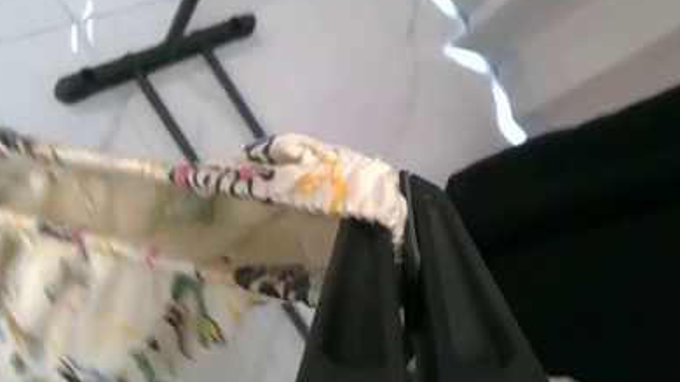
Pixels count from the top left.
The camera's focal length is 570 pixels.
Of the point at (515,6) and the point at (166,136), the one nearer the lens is the point at (166,136).
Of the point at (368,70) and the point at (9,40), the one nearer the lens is the point at (9,40).
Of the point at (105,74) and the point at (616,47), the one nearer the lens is the point at (105,74).
